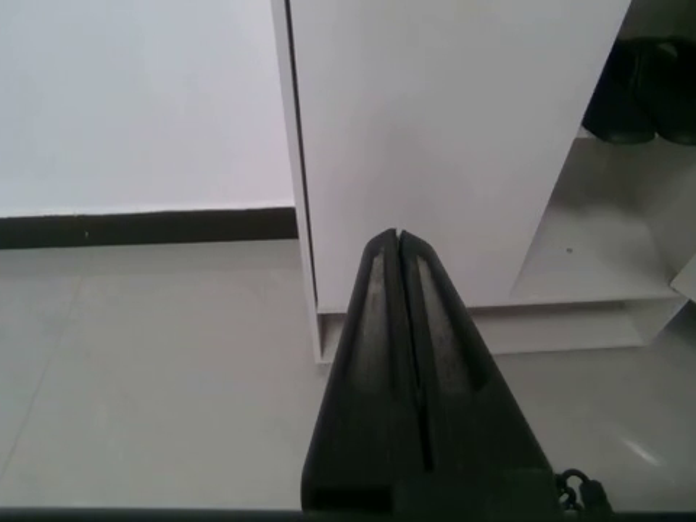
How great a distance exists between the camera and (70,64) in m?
0.55

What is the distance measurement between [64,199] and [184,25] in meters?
0.32

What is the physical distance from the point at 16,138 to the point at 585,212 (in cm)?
74.9

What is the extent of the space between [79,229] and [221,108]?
29.8 cm

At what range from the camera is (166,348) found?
0.64 metres

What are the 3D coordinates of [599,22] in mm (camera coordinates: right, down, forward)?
(166, -158, 306)

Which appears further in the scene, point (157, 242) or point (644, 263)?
point (157, 242)

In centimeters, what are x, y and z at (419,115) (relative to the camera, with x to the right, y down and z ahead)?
(5.3, -10.9, 35.1)

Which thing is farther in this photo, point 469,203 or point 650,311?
point 650,311

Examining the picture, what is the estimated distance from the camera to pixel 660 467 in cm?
55.7

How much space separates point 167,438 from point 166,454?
0.062ft

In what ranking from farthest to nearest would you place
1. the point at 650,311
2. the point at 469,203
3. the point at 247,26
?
the point at 650,311, the point at 247,26, the point at 469,203

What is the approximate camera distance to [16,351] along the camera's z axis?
2.079ft

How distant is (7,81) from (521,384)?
73.7cm

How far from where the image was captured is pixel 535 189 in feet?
1.36

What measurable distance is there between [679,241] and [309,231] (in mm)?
463

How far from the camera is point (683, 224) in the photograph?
0.56 m

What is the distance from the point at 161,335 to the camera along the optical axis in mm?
649

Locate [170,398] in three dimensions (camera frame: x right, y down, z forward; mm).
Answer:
(-227, 175, 599)

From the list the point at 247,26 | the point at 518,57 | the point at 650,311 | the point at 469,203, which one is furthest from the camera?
the point at 650,311

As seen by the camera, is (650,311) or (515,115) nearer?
(515,115)

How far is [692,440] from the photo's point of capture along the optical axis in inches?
22.81

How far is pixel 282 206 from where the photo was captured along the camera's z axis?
70.1 centimetres
